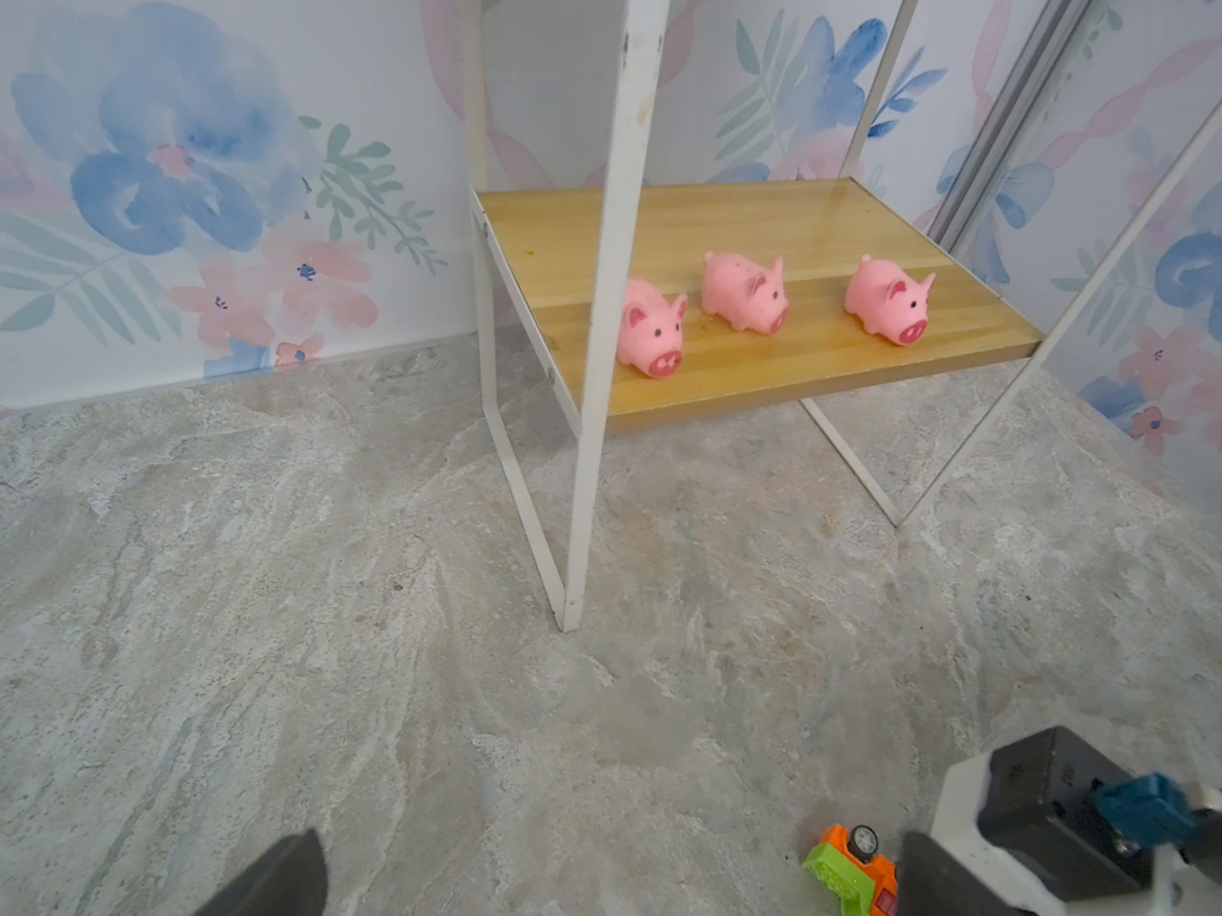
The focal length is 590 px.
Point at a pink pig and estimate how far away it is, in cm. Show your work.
Pixel: (884, 296)
Opposite edges: (848, 290), (926, 312)
Span in the image = √((926 - 848)² + (312 - 290)²) = 81 px
Physical span ≈ 4.0 cm
Depth = focal length · physical span / span in the image = 590 · 4.0 / 81 = 29.1 cm
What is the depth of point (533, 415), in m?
0.49
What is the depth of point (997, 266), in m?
0.73
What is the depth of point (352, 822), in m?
0.29
